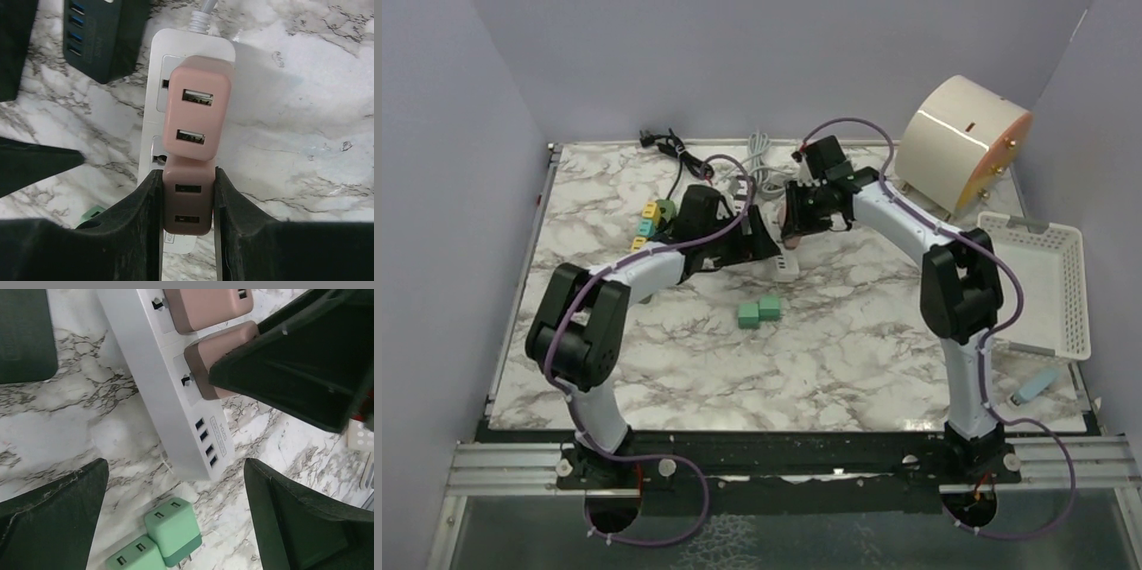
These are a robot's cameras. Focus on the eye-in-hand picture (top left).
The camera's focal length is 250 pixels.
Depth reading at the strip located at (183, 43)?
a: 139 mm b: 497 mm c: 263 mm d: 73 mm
a
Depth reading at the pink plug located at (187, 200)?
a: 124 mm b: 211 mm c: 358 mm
a
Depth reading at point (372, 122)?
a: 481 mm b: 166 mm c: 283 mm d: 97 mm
b
